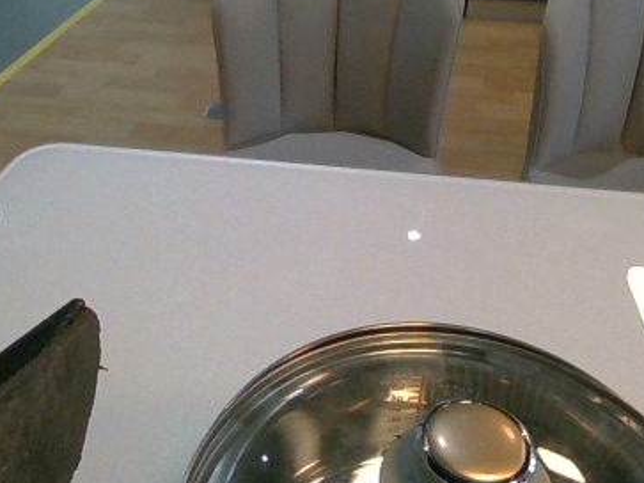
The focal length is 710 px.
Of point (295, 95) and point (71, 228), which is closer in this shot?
point (71, 228)

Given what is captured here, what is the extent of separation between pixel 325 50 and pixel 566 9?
47.9cm

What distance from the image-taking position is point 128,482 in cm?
48.6

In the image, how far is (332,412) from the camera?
1.285ft

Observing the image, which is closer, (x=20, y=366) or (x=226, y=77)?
(x=20, y=366)

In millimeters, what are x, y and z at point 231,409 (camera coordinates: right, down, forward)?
(-45, 83, 362)

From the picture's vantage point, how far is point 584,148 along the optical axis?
1431 mm

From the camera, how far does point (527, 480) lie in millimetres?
263

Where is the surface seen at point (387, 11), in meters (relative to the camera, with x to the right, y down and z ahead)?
(0.130, -0.453, 1.363)

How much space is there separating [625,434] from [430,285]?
31.2 cm

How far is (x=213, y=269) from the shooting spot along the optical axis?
680mm

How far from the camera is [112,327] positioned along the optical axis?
613 mm

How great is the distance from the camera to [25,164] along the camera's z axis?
0.840 metres

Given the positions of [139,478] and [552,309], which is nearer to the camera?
[139,478]

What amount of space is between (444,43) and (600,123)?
0.372m

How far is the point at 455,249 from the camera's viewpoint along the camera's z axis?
2.316 ft

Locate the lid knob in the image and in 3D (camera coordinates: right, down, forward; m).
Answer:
(474, 450), at (0.057, 0.077, 0.271)

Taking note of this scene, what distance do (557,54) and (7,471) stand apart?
1.339 m
